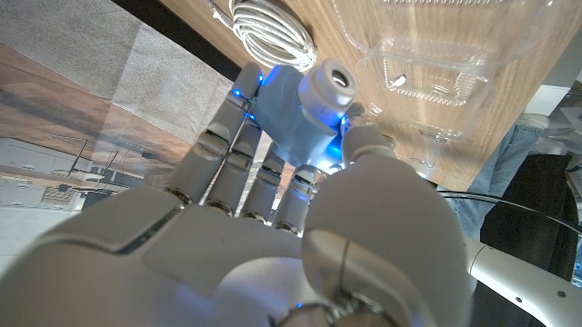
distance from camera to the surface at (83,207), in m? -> About 0.544 m.
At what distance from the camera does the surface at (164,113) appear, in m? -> About 0.589 m.
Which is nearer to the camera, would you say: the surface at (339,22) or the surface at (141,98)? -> The surface at (339,22).
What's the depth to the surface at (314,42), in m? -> About 0.329 m.
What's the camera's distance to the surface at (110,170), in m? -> About 0.553 m.
